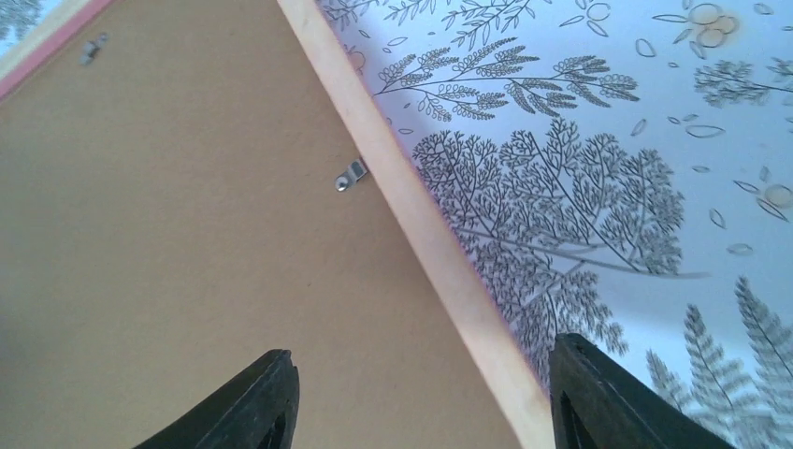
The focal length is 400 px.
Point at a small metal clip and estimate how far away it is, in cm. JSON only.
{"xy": [92, 47], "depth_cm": 24.6}
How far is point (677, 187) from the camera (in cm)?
14.4
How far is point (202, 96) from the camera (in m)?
0.209
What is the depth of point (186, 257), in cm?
20.0
